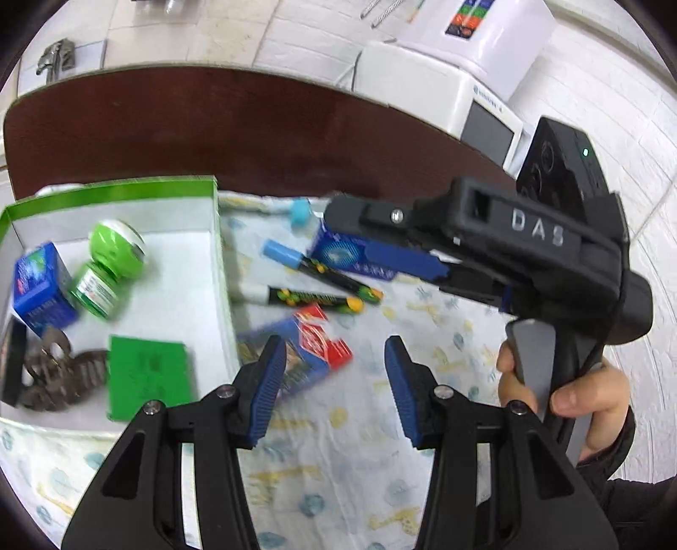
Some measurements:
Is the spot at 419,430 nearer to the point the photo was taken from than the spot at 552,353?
yes

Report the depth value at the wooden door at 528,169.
no wooden door in view

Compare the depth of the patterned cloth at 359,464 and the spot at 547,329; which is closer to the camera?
the spot at 547,329

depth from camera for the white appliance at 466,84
around 0.297 meters

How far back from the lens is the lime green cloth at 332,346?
not in view

